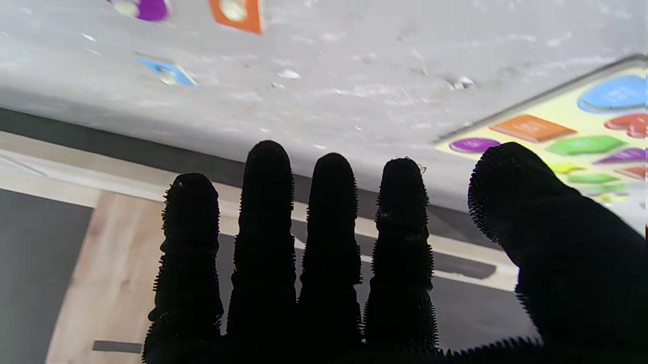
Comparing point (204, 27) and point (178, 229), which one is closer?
point (178, 229)

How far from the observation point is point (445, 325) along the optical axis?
68.7 centimetres

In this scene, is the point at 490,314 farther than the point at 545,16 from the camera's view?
Yes

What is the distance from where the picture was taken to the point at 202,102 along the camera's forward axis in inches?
12.41

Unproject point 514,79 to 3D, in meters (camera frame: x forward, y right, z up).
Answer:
(0.185, 0.131, 0.071)

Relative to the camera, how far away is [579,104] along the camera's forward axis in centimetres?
19.1

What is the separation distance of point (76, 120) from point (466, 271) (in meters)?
0.905

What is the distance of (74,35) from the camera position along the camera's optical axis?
220mm

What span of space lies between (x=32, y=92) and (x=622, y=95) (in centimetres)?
62.6

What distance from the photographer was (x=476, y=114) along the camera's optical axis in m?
0.239

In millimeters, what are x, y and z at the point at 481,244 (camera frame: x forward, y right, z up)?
(726, 425, -159)

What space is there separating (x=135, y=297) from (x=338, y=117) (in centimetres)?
50.4

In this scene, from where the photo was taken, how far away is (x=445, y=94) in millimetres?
216

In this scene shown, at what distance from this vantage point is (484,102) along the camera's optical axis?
21.8cm

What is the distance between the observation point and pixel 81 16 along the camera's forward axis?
0.195 m

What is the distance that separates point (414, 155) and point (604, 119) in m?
0.188

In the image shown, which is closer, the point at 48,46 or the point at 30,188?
the point at 48,46

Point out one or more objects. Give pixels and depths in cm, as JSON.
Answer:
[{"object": "board", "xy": [625, 62], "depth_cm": 15.3}]
